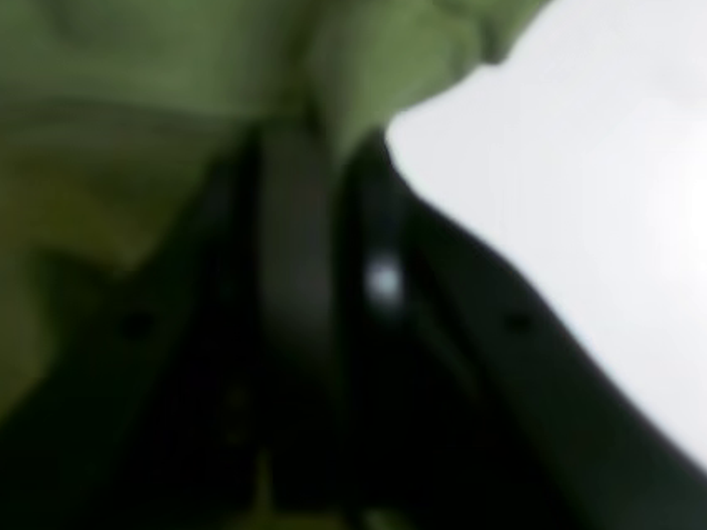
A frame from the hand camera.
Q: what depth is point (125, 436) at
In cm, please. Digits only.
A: 7.0
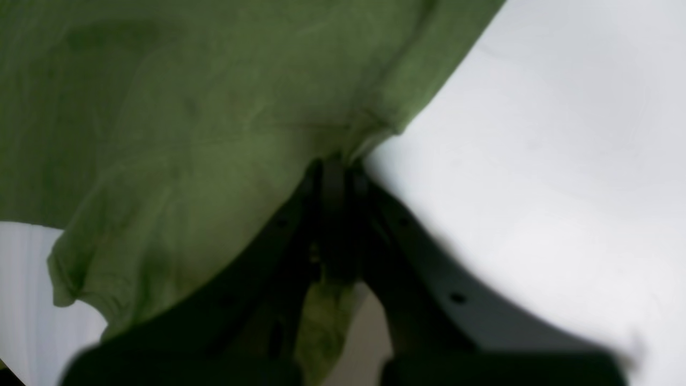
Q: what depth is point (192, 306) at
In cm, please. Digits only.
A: 5.7
